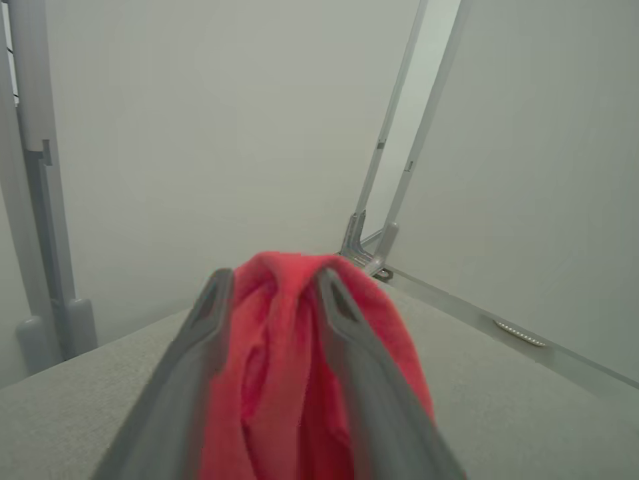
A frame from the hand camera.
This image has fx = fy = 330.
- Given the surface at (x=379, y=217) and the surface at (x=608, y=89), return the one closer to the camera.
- the surface at (x=608, y=89)
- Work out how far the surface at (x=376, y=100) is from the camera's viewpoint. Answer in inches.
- 40.2 inches
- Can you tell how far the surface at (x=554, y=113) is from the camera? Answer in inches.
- 33.4 inches
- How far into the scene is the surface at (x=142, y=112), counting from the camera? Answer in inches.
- 18.7 inches
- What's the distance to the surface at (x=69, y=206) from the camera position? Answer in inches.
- 17.3 inches
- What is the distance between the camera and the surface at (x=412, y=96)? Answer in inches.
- 42.4 inches
